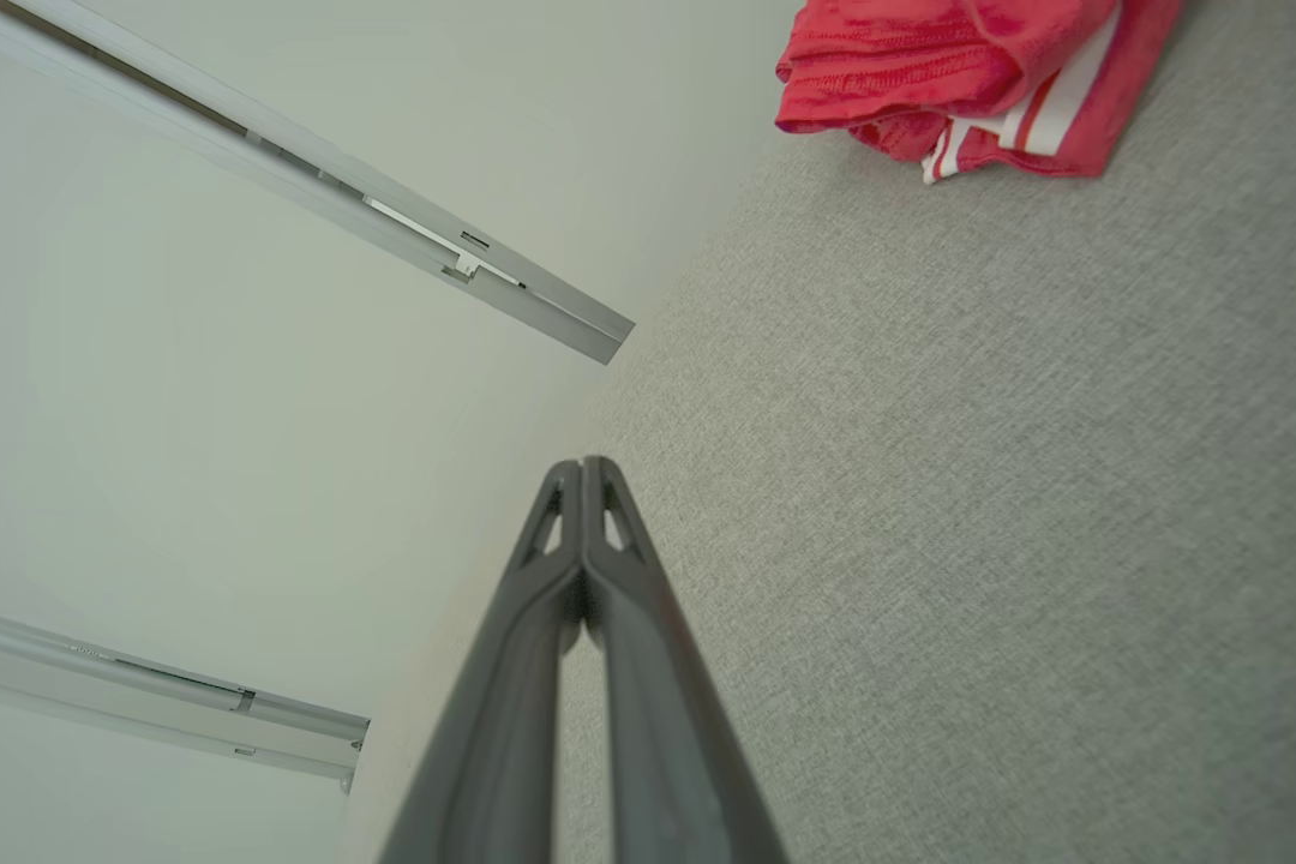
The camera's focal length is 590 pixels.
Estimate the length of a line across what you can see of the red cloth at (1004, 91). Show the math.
Real size ≈ 12.9 cm
Edge pixels: (785, 91), (1140, 91)
Size in the image = 1140 - 785 = 355 px
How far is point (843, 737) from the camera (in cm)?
17.5
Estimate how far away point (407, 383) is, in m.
0.838
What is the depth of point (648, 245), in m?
0.731
